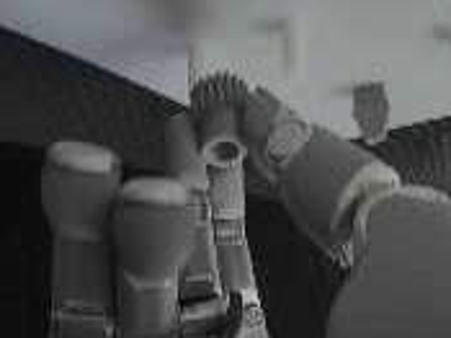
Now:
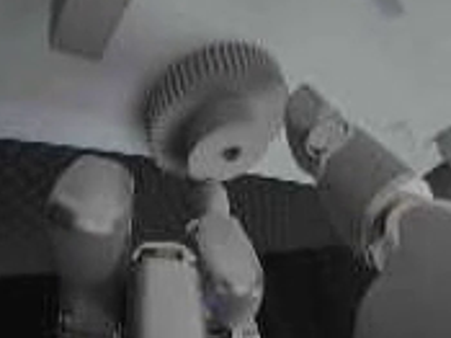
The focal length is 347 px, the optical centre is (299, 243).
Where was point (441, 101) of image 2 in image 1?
[363, 23]
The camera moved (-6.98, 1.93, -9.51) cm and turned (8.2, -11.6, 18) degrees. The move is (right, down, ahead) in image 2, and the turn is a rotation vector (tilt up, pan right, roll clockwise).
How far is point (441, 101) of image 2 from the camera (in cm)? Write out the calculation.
In image 1: (363, 23)
Lens distortion: too large to triangulate
Depth by eye: about 22.8 cm
